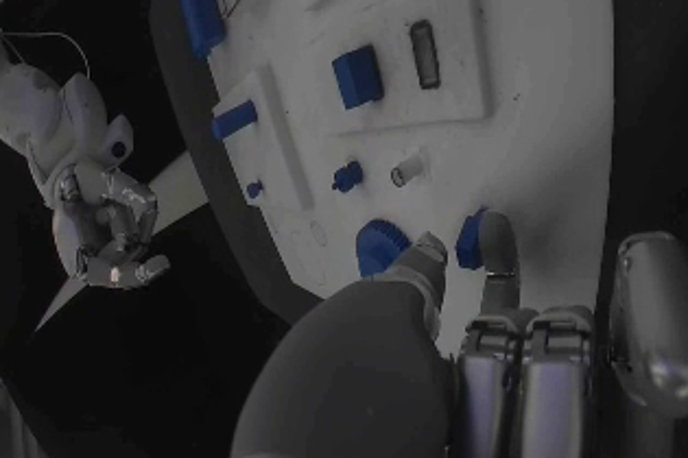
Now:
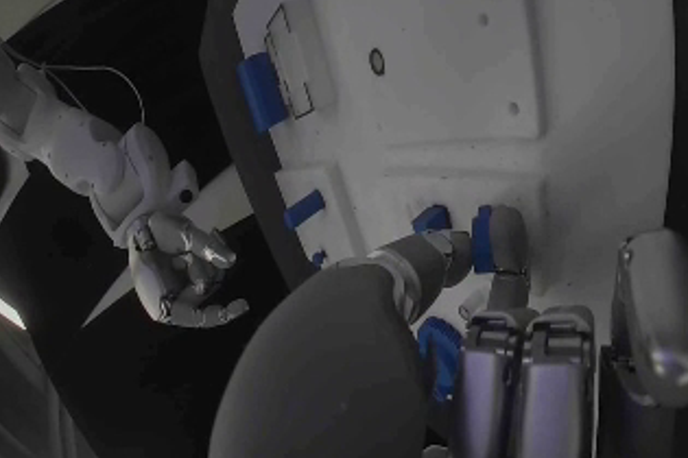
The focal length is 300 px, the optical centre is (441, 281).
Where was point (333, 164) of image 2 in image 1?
[264, 65]
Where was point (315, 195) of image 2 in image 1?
[247, 105]
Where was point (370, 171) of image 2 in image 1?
[299, 54]
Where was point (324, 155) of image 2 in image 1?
[257, 60]
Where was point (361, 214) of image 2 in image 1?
[292, 116]
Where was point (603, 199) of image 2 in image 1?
out of view
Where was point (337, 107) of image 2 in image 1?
out of view
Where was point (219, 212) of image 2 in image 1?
[172, 202]
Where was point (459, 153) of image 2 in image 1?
out of view
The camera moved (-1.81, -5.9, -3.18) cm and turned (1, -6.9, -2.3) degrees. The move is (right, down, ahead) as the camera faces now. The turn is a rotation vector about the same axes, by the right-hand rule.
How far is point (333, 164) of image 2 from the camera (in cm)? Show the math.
Same point in image 1: (264, 65)
Lens distortion: too large to triangulate
Estimated depth ≈ 23.6 cm
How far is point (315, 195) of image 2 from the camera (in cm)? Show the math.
Same point in image 1: (247, 105)
Lens distortion: too large to triangulate
Estimated depth ≈ 25.5 cm
